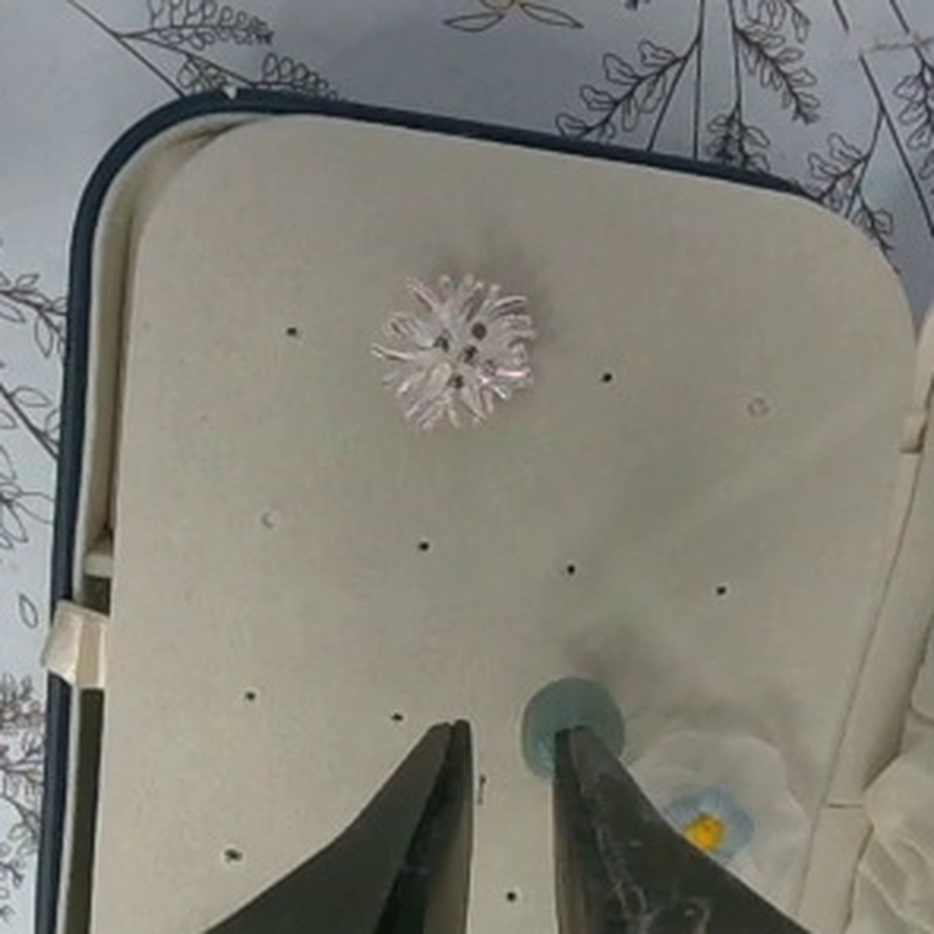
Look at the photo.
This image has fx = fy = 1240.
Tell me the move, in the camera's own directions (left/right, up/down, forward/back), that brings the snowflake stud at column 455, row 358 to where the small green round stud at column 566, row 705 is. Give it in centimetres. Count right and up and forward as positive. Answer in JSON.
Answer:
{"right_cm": 1.4, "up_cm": -4.5, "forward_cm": 0.8}
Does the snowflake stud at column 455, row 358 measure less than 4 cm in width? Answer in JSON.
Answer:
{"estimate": true}
